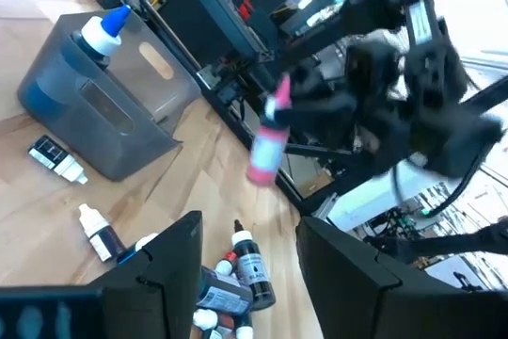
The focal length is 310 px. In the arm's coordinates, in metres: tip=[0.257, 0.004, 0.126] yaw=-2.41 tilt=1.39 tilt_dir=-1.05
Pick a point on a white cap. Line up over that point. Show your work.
White cap: pixel (93, 221)
Spot straight below the gripper: (67, 332)
Offset right in the picture ≈ -0.015 m (measured in the arm's xy plane; from this camera angle, the point appears right of the landing spot)
Offset up in the picture ≈ 0.064 m
Picture right, in the arm's axes = (cos(yaw), sin(yaw)) = (cos(-2.41), sin(-2.41)) = (-0.744, -0.668)
Picture up, in the arm's axes = (-sin(yaw), cos(yaw)) = (0.668, -0.744)
Move = offset right · picture right + offset up · picture up = -0.015 · (-0.744, -0.668) + 0.064 · (0.668, -0.744) = (0.054, -0.038) m
New position = tip + move = (0.257, 0.004) + (0.054, -0.038) = (0.311, -0.034) m
Distance to move = √(0.054² + (-0.038)²) = 0.066 m
Lined up before moving (within 0.02 m)? 0.066 ≥ 0.02, so no
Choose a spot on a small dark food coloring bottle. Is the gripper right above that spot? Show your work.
Small dark food coloring bottle: pixel (225, 295)
Spot straight below the gripper: (67, 332)
Offset right in the picture ≈ 0.099 m
Offset up in the picture ≈ 0.061 m
Picture right, in the arm's axes = (cos(yaw), sin(yaw)) = (cos(-2.41), sin(-2.41)) = (-0.744, -0.668)
Picture up, in the arm's axes = (-sin(yaw), cos(yaw)) = (0.668, -0.744)
Move = offset right · picture right + offset up · picture up = 0.099 · (-0.744, -0.668) + 0.061 · (0.668, -0.744) = (-0.033, -0.112) m
New position = tip + move = (0.257, 0.004) + (-0.033, -0.112) = (0.224, -0.108) m
Distance to move = √((-0.033)² + (-0.112)²) = 0.117 m
Lined up (within 0.02 m)? 0.117 ≥ 0.02, so no
